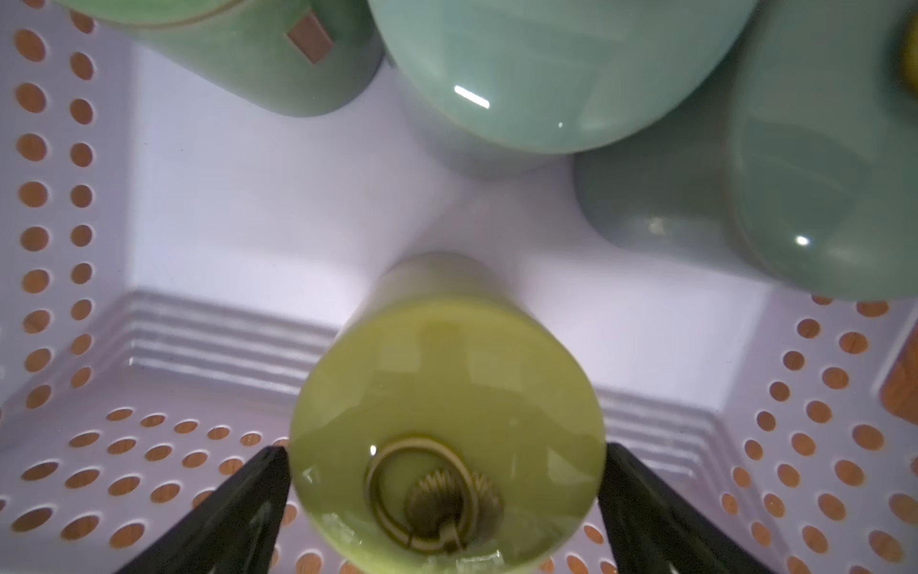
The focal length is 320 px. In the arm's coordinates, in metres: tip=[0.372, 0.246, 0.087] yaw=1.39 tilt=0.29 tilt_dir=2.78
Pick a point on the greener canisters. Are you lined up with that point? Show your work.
Greener canisters: at (546, 74)
Going straight down, the gripper lands at: (445, 465)
Error right in the picture ≈ 0.018 m
Error up in the picture ≈ 0.092 m
Picture right, in the arm's axes = (cos(yaw), sin(yaw)) = (cos(1.39), sin(1.39)) = (0.180, 0.984)
Picture up, in the arm's axes = (-sin(yaw), cos(yaw)) = (-0.984, 0.180)
Move = error right × picture right + error up × picture up = 0.018 × (0.180, 0.984) + 0.092 × (-0.984, 0.180) = (-0.087, 0.034) m
Target = tip + move = (0.372, 0.246) + (-0.087, 0.034) = (0.285, 0.280) m
Length of the move = √((-0.087)² + 0.034²) = 0.093 m
Lined up (within 0.02 m)? 0.093 ≥ 0.02, so no
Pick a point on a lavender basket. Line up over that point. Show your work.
Lavender basket: at (199, 342)
Going straight down, the gripper lands at: (445, 465)
Error right in the picture ≈ -0.119 m
Error up in the picture ≈ 0.010 m
Picture right, in the arm's axes = (cos(yaw), sin(yaw)) = (cos(1.39), sin(1.39)) = (0.180, 0.984)
Picture up, in the arm's axes = (-sin(yaw), cos(yaw)) = (-0.984, 0.180)
Move = error right × picture right + error up × picture up = -0.119 × (0.180, 0.984) + 0.010 × (-0.984, 0.180) = (-0.031, -0.115) m
Target = tip + move = (0.372, 0.246) + (-0.031, -0.115) = (0.341, 0.131) m
Length of the move = √((-0.031)² + (-0.115)²) = 0.119 m
Lined up before moving (within 0.02 m)? 0.119 ≥ 0.02, so no
